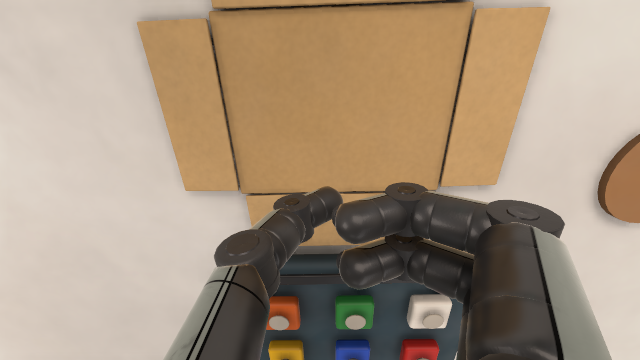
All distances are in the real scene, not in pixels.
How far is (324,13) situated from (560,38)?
0.554ft

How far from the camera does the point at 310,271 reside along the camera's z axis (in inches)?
8.66

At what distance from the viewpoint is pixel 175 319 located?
0.283m

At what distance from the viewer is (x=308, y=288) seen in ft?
0.748

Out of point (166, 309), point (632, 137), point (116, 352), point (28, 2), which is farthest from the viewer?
point (116, 352)

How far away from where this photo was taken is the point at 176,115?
0.179 meters

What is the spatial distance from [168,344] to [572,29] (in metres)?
0.522

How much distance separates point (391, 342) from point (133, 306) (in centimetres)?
31.2

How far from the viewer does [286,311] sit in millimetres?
221

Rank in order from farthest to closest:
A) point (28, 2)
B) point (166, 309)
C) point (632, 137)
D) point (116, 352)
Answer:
point (116, 352)
point (166, 309)
point (632, 137)
point (28, 2)

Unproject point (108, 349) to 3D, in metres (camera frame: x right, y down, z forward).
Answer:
(-0.289, 0.232, 0.309)

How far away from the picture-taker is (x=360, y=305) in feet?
0.715

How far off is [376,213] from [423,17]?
0.151 meters

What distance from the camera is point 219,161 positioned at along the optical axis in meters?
0.193

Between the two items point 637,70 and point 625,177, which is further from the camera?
point 625,177

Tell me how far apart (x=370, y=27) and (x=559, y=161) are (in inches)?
7.86

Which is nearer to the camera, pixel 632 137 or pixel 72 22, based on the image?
pixel 72 22

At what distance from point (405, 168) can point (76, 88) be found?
0.273 metres

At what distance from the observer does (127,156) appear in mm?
199

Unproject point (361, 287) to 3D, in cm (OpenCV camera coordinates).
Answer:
(1.6, 4.2, 8.9)

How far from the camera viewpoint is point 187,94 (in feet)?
0.565

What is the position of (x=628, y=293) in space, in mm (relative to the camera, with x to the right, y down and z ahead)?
(352, 129, 257)

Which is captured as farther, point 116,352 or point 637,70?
point 116,352
